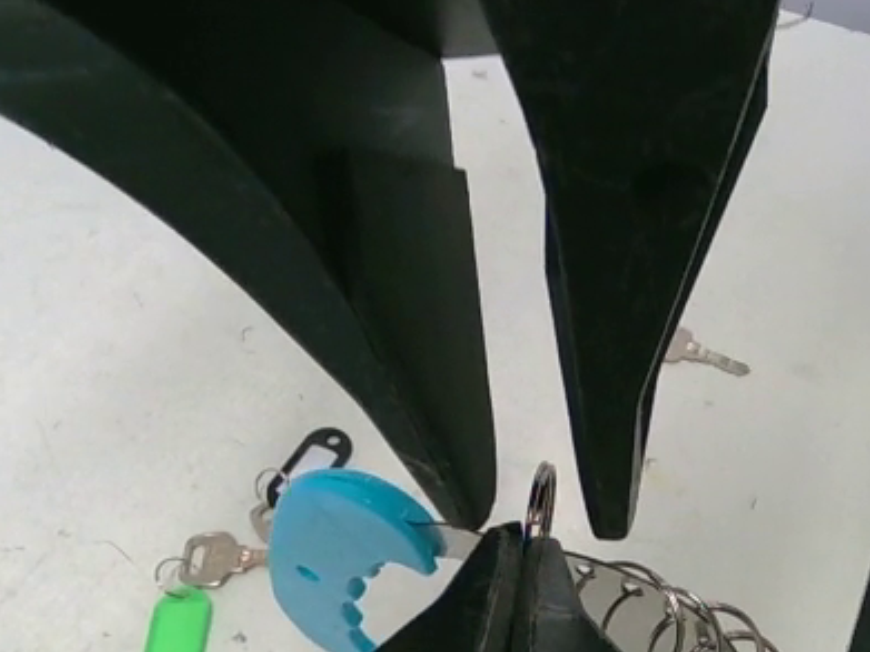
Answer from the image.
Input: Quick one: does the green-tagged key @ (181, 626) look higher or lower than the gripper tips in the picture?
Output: lower
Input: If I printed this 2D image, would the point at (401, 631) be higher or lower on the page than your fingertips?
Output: lower
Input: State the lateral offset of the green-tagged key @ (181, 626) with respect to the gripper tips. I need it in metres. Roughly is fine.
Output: 0.14 m left
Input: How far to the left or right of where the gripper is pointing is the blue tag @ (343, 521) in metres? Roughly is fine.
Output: 0.03 m left
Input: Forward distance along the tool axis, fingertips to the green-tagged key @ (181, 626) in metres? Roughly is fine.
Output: 0.08 m
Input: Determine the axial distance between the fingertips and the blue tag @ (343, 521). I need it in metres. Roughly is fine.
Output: 0.01 m
